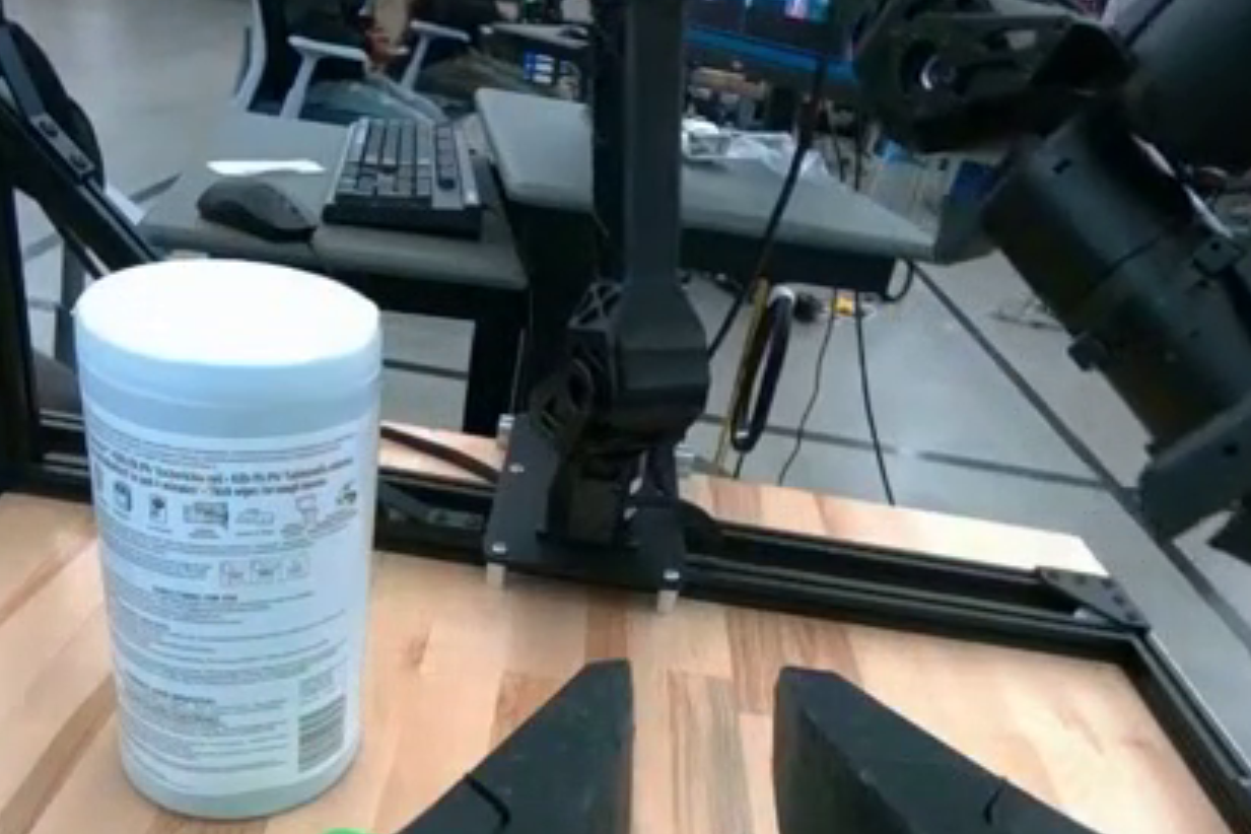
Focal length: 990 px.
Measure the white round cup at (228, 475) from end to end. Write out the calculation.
Real span ≈ 23.0 cm
Edge pixels: (228, 260), (228, 817)
Span in the image = 817 - 260 = 557 px
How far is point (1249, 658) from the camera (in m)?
2.465
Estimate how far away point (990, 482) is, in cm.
311.3
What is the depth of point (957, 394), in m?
3.771
